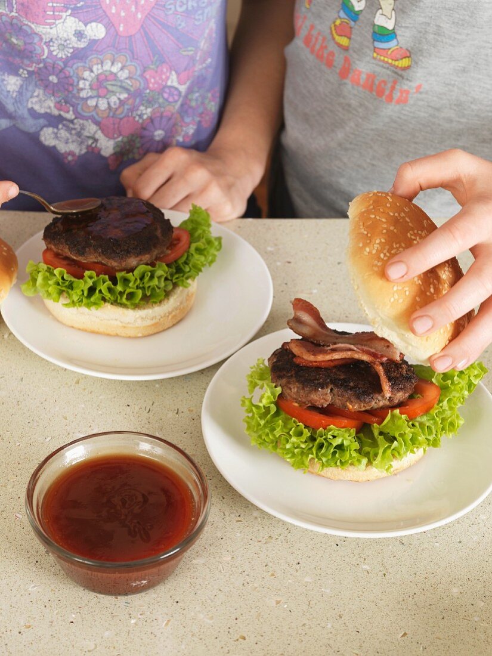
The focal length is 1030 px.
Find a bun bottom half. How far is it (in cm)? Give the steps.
Location: (128, 315)
Opposite edges: (56, 318), (189, 309)
Size in pixels = √((189 − 56)² + (318 − 309)²) = 133 px
True size ≈ 11.1 cm
Distance from the camera = focal length × true size ÷ size in pixels = 1030 × 11.1 ÷ 133 = 86.0 cm
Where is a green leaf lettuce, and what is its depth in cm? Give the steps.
Location: (347, 439)
Opposite edges: (247, 432), (461, 418)
Size in pixels = √((461 − 247)² + (432 − 418)²) = 214 px
True size ≈ 14.8 cm
Distance from the camera = focal length × true size ÷ size in pixels = 1030 × 14.8 ÷ 214 = 71.2 cm
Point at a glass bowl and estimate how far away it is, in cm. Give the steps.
Location: (105, 569)
Opposite edges: (110, 432), (125, 594)
Size in pixels = √((125 − 110)² + (594 − 432)²) = 163 px
True size ≈ 9.8 cm
Distance from the camera = focal length × true size ÷ size in pixels = 1030 × 9.8 ÷ 163 = 61.9 cm
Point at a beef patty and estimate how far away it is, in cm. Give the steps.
Location: (340, 382)
Opposite edges: (272, 377), (412, 389)
Size in pixels = √((412 − 272)² + (389 − 377)²) = 141 px
True size ≈ 9.8 cm
Distance from the camera = focal length × true size ÷ size in pixels = 1030 × 9.8 ÷ 141 = 71.6 cm
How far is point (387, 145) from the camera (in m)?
1.02
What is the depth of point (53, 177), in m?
1.05
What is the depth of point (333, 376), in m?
0.72
